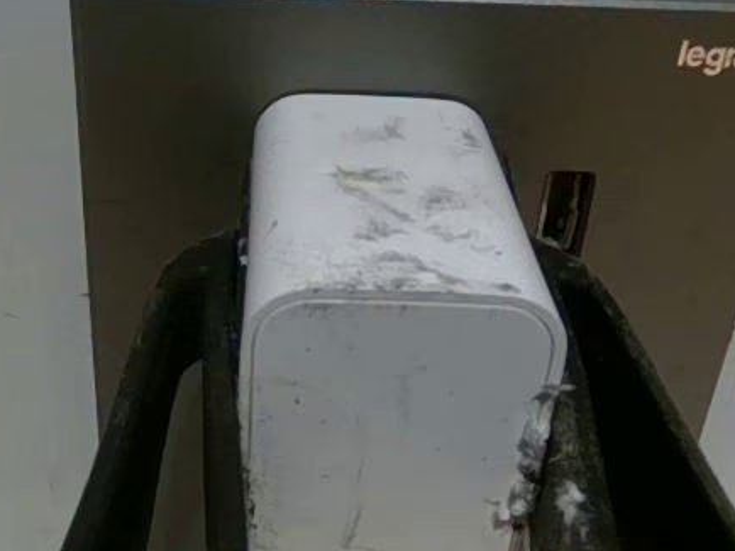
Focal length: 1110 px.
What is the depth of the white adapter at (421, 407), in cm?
10.2
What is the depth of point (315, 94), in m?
0.129
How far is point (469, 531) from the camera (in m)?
0.109
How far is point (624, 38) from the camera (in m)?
0.126
